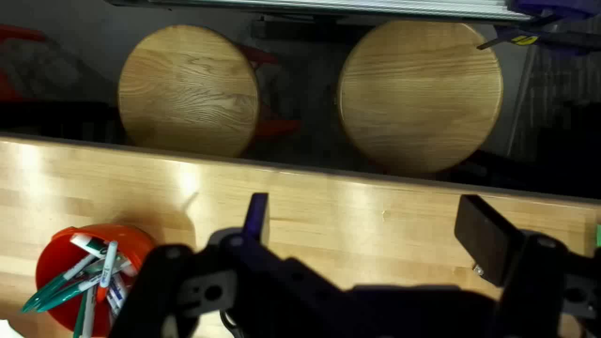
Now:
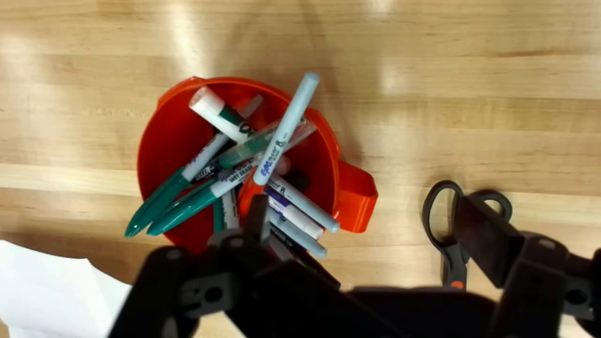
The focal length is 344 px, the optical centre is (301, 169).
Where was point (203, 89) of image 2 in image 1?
[77, 232]
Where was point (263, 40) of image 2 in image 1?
[130, 199]
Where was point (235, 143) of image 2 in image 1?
[97, 264]
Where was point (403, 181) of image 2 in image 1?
hidden
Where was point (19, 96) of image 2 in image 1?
out of view
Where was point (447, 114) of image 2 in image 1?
hidden
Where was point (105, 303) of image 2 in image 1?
out of view
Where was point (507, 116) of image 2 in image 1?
hidden
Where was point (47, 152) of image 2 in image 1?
out of view
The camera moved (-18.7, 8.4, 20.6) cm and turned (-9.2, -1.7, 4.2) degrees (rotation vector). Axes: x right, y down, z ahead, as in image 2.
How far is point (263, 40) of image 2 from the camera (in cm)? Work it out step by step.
Same point in image 1: (130, 199)
Lens distortion: small
Corrected for the turn = (130, 199) rotated by (9.2, 1.7, -4.2) degrees = (144, 156)
Parallax in x = 144 − 263 = -119 px
Pixels from centre = 144 − 301 = -157 px
Depth = (focal length × move right − pixels from centre × move ahead) ÷ parallax = (344 × (-18.7) − (-157) × 20.6) ÷ (-119) = (-6432.8 − (-3234.2)) ÷ (-119) = -3198.6 ÷ (-119) = 26.9 cm
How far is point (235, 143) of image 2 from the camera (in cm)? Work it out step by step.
Same point in image 1: (97, 264)
Lens distortion: small
Corrected for the turn = (97, 264) rotated by (9.2, 1.7, -4.2) degrees = (122, 219)
Parallax in x = 122 − 235 = -113 px
Pixels from centre = 122 − 301 = -179 px
Depth = (focal length × move right − pixels from centre × move ahead) ÷ parallax = (344 × (-18.7) − (-179) × 20.6) ÷ (-113) = (-6432.8 − (-3687.4)) ÷ (-113) = -2745.4 ÷ (-113) = 24.3 cm
